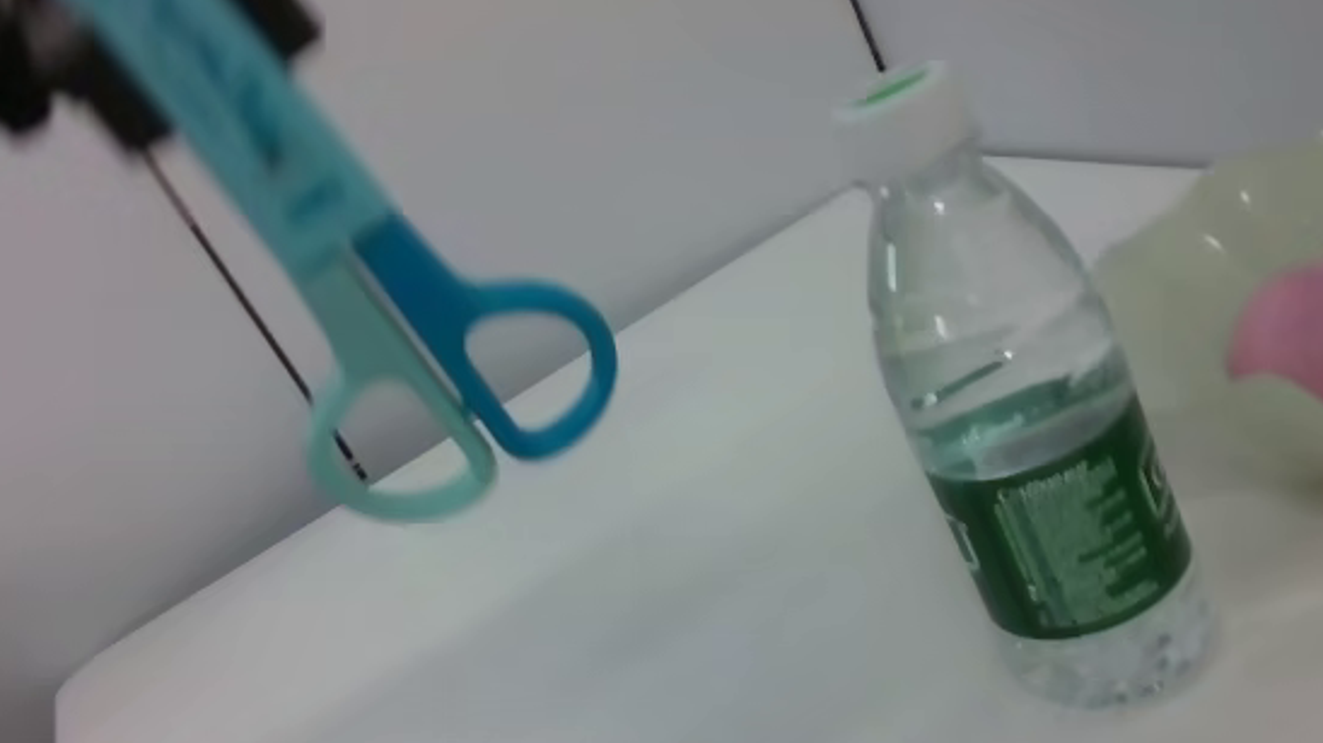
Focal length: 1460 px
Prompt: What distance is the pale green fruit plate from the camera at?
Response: Close to 0.542 meters.

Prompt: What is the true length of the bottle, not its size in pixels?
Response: Best guess, 0.181 meters.

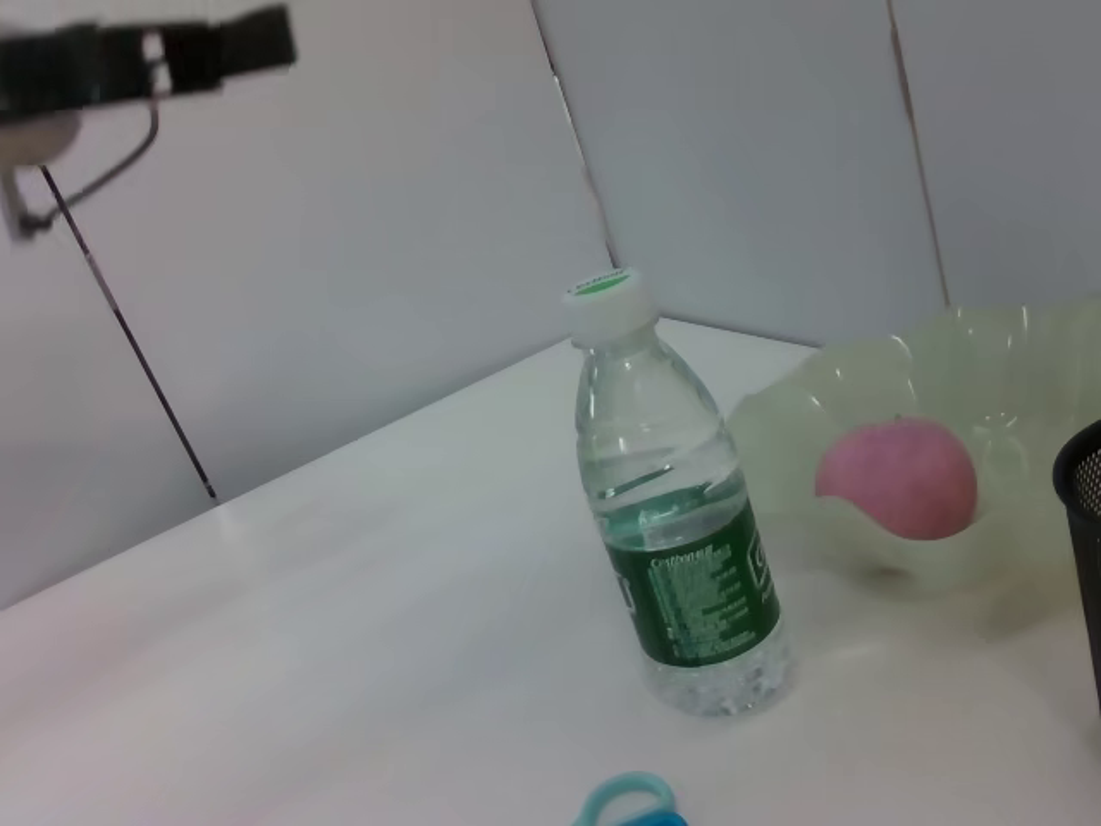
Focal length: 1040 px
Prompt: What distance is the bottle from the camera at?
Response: Close to 0.381 meters.

